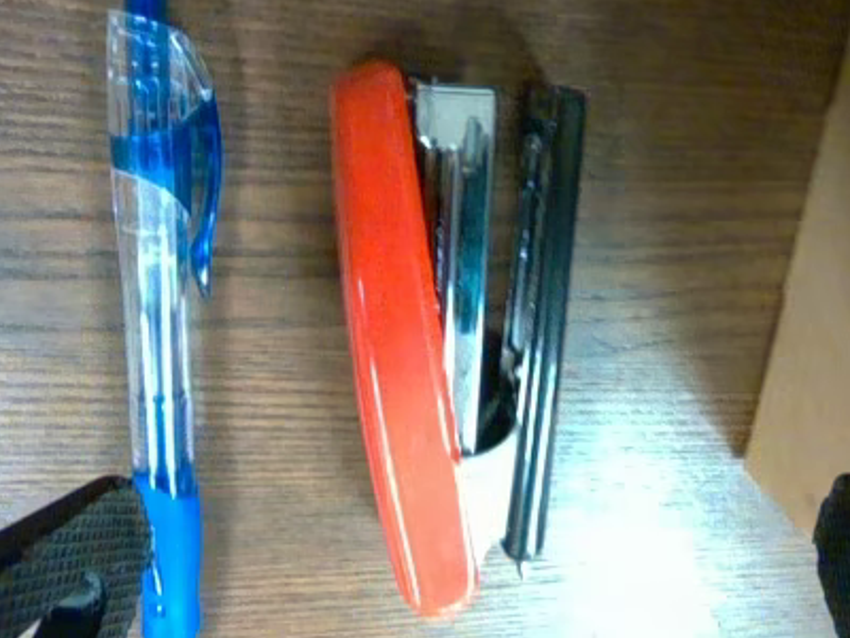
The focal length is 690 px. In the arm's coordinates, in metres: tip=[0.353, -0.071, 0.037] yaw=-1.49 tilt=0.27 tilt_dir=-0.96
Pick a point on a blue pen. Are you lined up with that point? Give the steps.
Blue pen: at (158, 371)
Going straight down, the gripper lands at: (449, 409)
Offset right in the image ≈ -0.050 m
Offset up in the image ≈ 0.006 m
Image right, in the arm's axes = (cos(yaw), sin(yaw)) = (cos(-1.49), sin(-1.49)) = (0.081, -0.997)
Image up, in the arm's axes = (-sin(yaw), cos(yaw)) = (0.997, 0.081)
Move = offset right * image right + offset up * image up = -0.050 * (0.081, -0.997) + 0.006 * (0.997, 0.081) = (0.002, 0.050) m
New position = tip + move = (0.353, -0.071) + (0.002, 0.050) = (0.355, -0.021) m
Length of the move = sqrt(0.002^2 + 0.050^2) = 0.050 m
Lined up (within 0.02 m)? 0.050 >= 0.02, so no
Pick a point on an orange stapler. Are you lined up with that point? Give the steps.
Orange stapler: at (415, 392)
Going straight down, the gripper lands at: (449, 409)
Offset right in the image ≈ -0.006 m
Offset up in the image ≈ 0.004 m
Image right, in the arm's axes = (cos(yaw), sin(yaw)) = (cos(-1.49), sin(-1.49)) = (0.081, -0.997)
Image up, in the arm's axes = (-sin(yaw), cos(yaw)) = (0.997, 0.081)
Move = offset right * image right + offset up * image up = -0.006 * (0.081, -0.997) + 0.004 * (0.997, 0.081) = (0.004, 0.006) m
New position = tip + move = (0.353, -0.071) + (0.004, 0.006) = (0.357, -0.065) m
Length of the move = sqrt(0.004^2 + 0.006^2) = 0.007 m
Lined up (within 0.02 m)? 0.007 < 0.02, so yes
